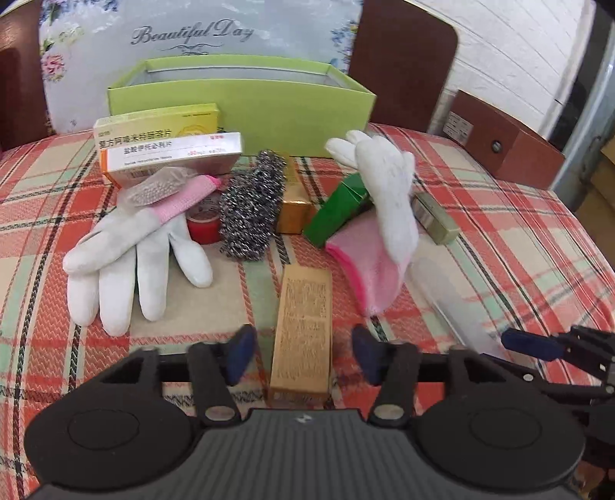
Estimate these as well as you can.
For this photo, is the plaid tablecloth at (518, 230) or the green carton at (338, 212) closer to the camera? The green carton.
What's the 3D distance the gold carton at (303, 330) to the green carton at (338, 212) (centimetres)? About 9.6cm.
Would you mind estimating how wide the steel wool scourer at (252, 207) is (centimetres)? About 4.3cm.
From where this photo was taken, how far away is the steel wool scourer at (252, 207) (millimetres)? About 186mm.
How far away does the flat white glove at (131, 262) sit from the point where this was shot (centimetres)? About 15.8cm.
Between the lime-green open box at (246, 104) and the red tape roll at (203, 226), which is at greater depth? The lime-green open box.
